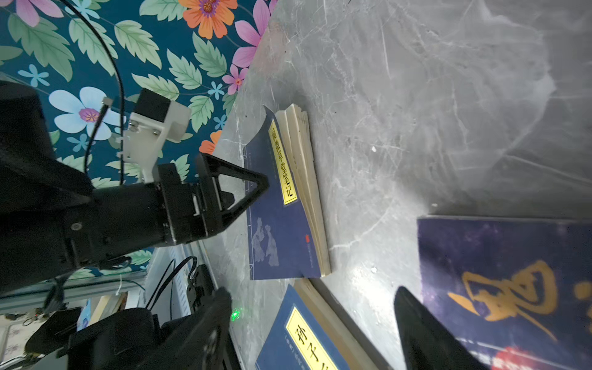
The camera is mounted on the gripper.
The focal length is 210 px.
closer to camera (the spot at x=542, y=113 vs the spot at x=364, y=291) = The spot at x=542, y=113.
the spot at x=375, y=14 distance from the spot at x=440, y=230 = 218 mm.
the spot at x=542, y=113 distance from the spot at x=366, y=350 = 211 mm.
